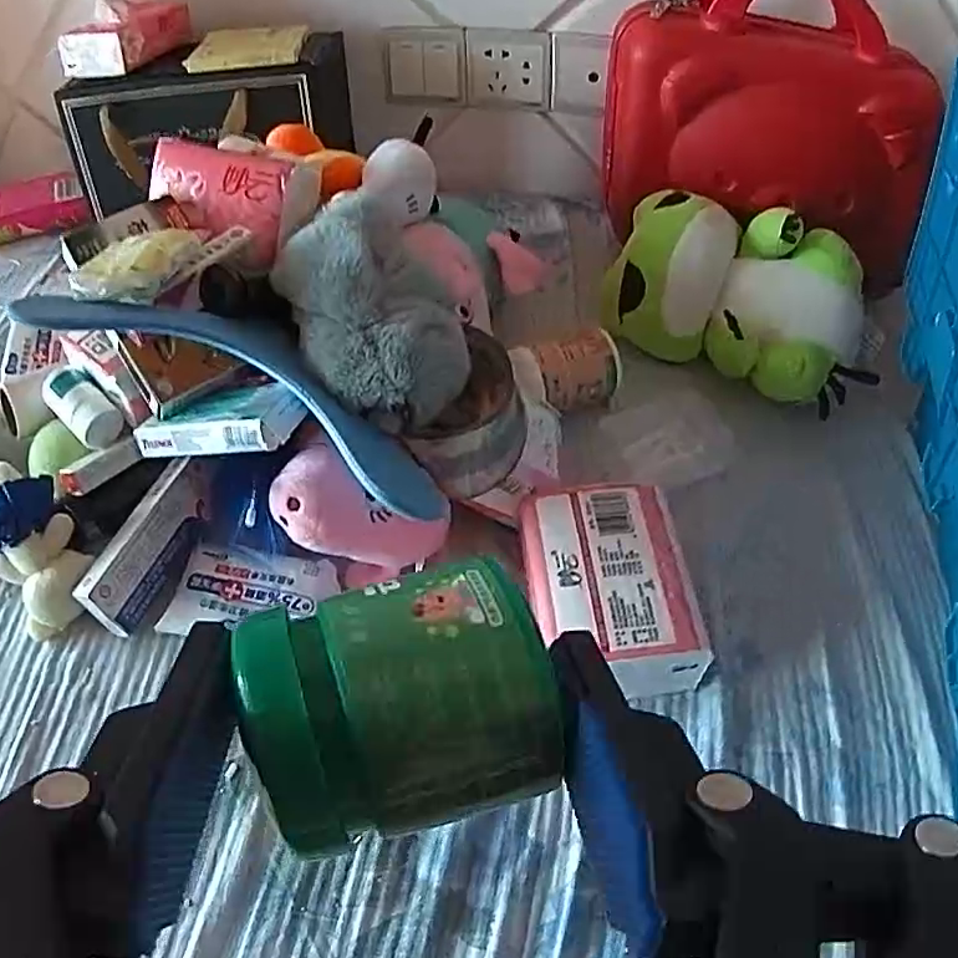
Query: If depth is the z coordinate along the optical axis, pointing away from the lens, is the depth of the green jar lower than that of the pink pig plush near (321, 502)?
Result: yes
Query: If you pull the red bag near (743, 108) toward the centre of the photo, on which side of it are you, right or left?
Result: left
Query: Would turning the camera right swing it away from or toward the pink pig plush?
Result: away from
